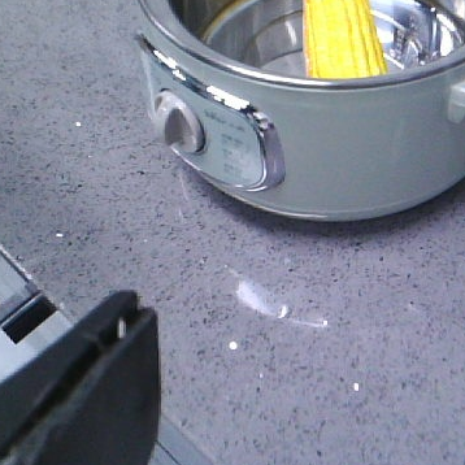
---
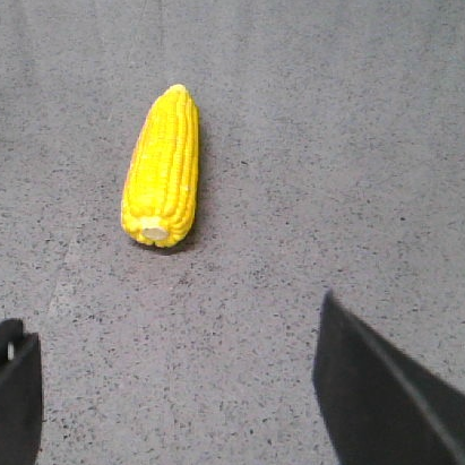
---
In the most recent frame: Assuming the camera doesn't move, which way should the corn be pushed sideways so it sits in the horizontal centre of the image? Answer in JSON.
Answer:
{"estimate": "right"}
